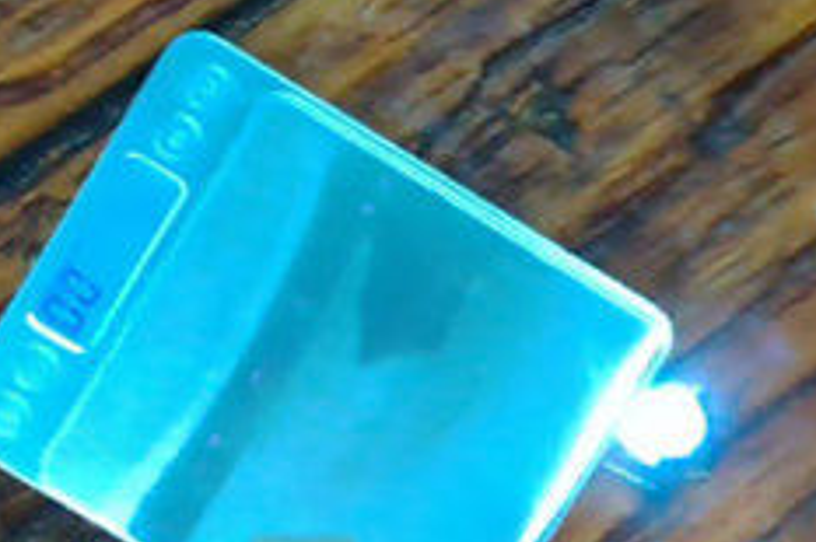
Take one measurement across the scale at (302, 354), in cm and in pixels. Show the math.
Physical size ~ 12.3 cm
Opposite edges: (63, 224), (554, 522)
Size in pixels = sqrt((554 - 63)**2 + (522 - 224)**2) = 574 px
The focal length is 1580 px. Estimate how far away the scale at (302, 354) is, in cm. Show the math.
Distance = focal length * physical size / size in pixels = 1580 * 12.3 / 574 = 33.9 cm
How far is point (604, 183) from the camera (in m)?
0.341
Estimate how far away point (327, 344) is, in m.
0.337
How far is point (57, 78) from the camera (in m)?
0.343
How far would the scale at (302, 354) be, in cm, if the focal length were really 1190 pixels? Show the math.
Distance = focal length * physical size / size in pixels = 1190 * 12.3 / 574 = 25.5 cm
